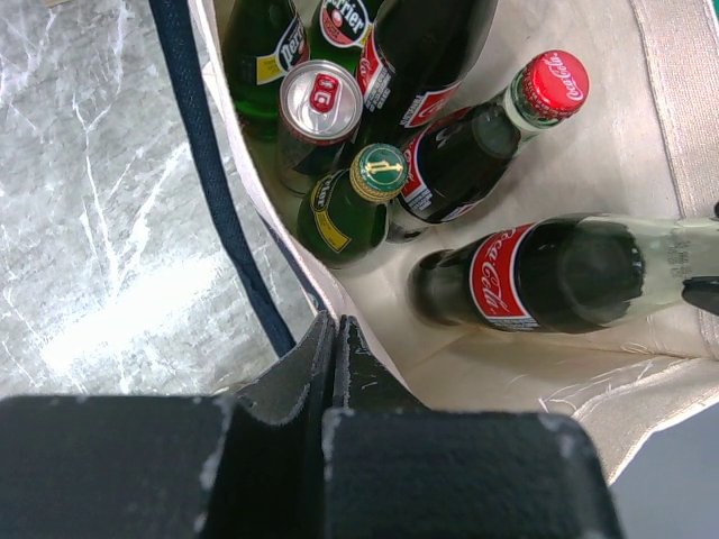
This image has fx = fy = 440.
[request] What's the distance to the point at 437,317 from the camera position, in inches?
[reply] About 13.6 inches.
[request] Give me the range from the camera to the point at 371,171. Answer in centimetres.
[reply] It's roughly 21.6 centimetres from the lens.
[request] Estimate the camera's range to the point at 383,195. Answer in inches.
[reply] 8.7 inches or so.
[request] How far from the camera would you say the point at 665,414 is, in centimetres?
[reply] Its depth is about 15.6 centimetres.
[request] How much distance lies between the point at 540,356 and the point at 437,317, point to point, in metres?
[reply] Close to 0.098 metres.
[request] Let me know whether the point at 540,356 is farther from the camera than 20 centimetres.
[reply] Yes.
